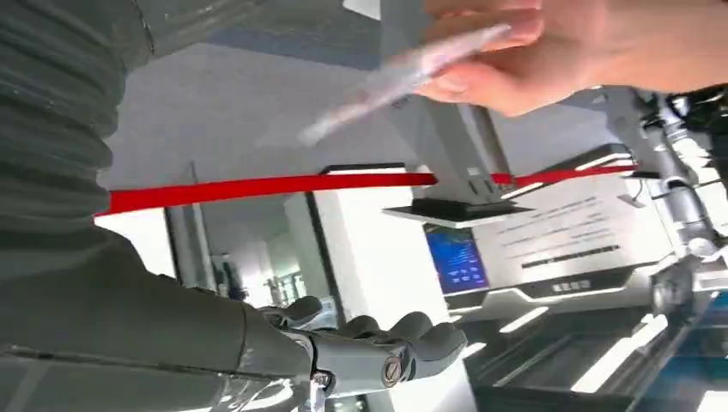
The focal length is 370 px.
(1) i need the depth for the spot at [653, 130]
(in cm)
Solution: about 152.6 centimetres
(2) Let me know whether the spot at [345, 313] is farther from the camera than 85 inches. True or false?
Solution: true
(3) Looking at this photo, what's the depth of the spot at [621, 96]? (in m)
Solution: about 2.614 metres
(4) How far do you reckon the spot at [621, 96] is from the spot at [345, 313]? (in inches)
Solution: about 110.5 inches
